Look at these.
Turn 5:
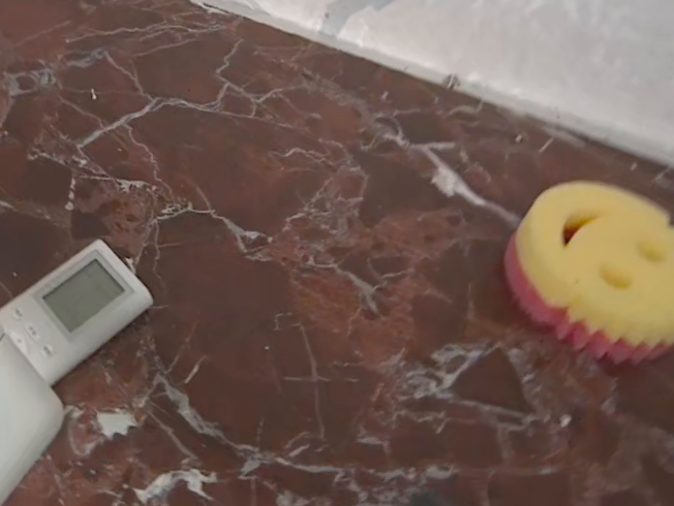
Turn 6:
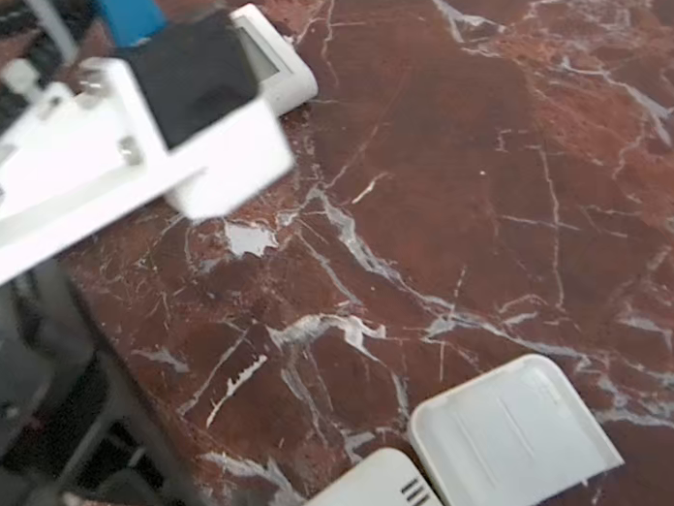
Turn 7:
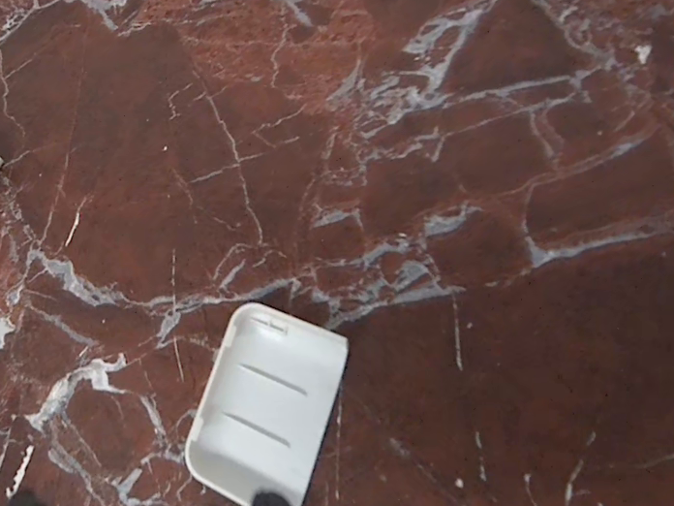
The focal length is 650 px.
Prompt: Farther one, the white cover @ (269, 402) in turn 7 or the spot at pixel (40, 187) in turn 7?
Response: the spot at pixel (40, 187) in turn 7

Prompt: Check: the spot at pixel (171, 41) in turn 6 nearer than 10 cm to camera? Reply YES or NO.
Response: NO

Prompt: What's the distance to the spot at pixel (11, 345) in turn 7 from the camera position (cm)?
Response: 23.9 cm

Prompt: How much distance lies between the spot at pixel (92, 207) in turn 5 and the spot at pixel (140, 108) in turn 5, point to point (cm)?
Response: 10.3 cm

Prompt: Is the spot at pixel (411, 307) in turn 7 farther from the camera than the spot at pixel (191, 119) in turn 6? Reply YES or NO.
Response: YES

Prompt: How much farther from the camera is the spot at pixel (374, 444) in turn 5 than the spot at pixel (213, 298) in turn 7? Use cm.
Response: 16.4 cm

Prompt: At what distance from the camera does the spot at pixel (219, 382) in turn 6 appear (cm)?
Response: 24.6 cm

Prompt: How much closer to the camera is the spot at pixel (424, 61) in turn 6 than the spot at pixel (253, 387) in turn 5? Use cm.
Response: 7.9 cm

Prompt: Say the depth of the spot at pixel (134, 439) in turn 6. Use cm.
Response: 14.5 cm

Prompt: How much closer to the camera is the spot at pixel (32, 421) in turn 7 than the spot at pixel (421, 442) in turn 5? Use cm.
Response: 18.1 cm

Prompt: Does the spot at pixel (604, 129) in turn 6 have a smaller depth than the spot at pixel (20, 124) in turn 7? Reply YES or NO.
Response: NO

